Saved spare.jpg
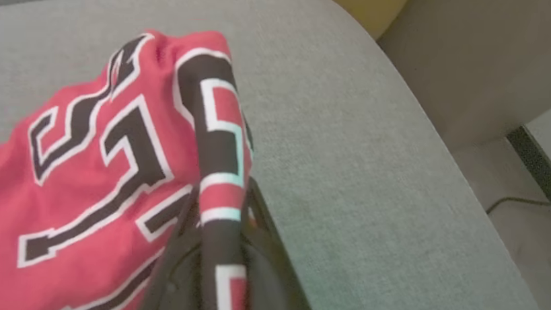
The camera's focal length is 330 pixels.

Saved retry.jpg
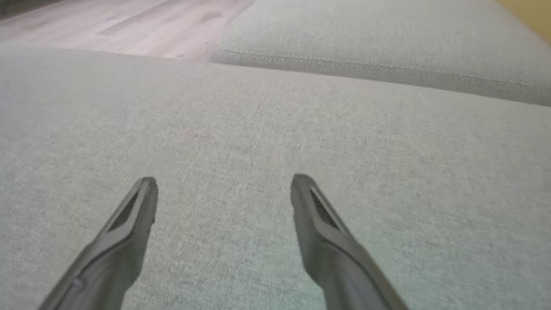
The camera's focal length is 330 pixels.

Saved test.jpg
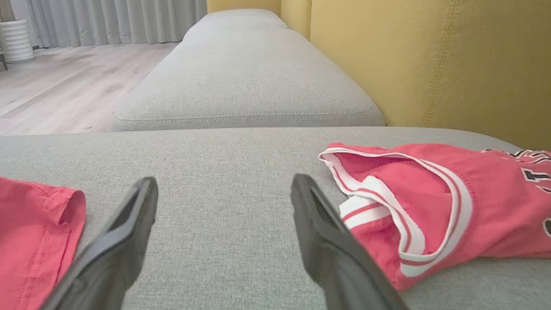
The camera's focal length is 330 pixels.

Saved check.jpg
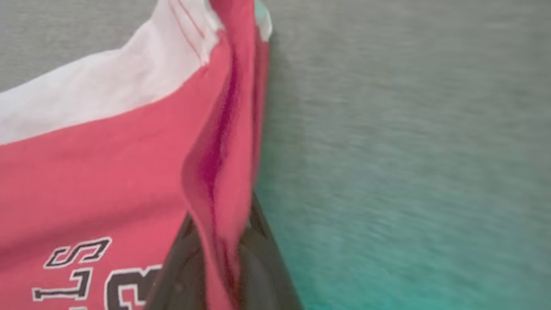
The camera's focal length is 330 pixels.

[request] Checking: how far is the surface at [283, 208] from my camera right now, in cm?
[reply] 10.2 cm
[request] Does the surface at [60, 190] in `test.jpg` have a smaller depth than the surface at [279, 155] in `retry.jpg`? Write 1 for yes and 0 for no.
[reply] 0
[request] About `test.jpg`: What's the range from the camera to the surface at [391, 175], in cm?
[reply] 29.3 cm
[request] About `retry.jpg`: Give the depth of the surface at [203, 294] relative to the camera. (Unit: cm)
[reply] 13.6 cm
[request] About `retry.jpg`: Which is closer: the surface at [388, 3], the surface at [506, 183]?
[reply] the surface at [506, 183]
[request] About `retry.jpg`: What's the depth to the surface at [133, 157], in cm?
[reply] 20.1 cm
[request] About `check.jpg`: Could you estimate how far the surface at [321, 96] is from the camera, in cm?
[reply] 10.8 cm
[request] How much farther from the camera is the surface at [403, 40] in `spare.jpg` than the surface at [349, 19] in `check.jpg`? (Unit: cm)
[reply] 47.5 cm
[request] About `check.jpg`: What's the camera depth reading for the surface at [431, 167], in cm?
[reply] 9.6 cm
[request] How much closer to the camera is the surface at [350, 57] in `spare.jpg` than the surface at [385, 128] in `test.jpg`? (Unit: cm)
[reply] 23.9 cm
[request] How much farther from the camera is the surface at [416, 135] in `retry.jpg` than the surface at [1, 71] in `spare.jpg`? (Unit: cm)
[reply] 6.8 cm
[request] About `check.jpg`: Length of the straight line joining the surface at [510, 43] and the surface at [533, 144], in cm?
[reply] 2.9 cm
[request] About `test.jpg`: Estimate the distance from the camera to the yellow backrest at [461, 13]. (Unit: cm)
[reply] 56.1 cm
